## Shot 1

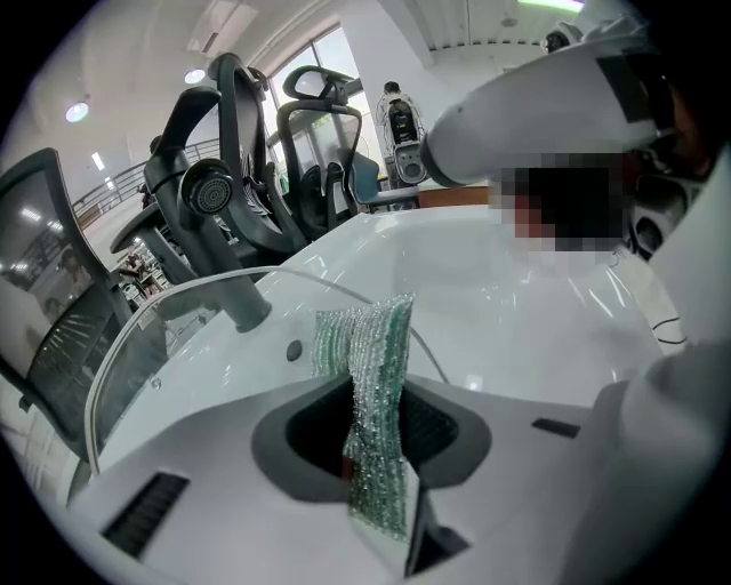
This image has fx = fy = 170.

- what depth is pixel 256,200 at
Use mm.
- That's 483 mm.
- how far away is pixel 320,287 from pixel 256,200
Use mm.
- I get 530 mm.
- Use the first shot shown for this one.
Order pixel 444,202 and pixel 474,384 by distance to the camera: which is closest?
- It's pixel 474,384.
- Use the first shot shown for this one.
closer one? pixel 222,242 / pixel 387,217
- Pixel 222,242, it seems.
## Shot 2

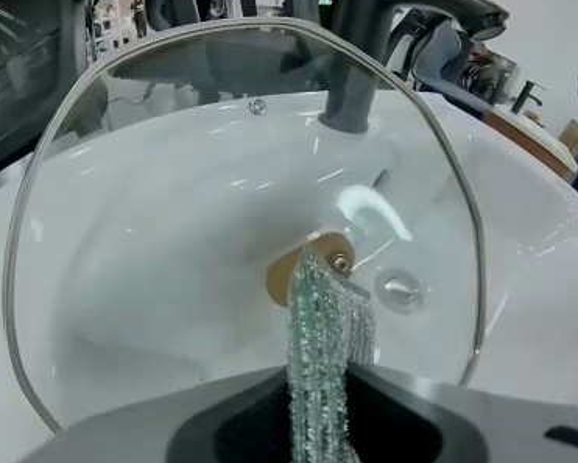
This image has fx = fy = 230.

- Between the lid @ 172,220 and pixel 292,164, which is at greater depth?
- Pixel 292,164 is the farther one.
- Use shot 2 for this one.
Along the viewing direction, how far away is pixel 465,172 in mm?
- 309 mm or so.
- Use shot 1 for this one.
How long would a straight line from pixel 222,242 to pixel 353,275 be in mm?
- I get 151 mm.
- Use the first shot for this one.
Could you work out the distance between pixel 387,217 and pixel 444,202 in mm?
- About 641 mm.
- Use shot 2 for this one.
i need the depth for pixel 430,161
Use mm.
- Close to 251 mm.
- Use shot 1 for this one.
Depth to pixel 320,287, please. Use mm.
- Its depth is about 185 mm.
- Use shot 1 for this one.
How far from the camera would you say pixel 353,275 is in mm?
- It's about 223 mm away.
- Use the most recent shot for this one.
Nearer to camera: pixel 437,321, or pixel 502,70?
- Pixel 437,321 is closer to the camera.
